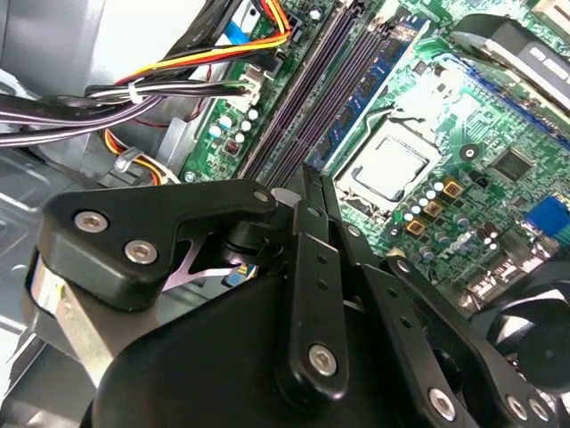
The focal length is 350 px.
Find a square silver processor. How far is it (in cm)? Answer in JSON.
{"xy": [396, 160], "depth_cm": 22.8}
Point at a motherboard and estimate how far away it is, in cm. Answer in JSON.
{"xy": [428, 104], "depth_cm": 21.3}
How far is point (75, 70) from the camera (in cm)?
23.6
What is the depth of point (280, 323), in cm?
7.5
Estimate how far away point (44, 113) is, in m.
0.151
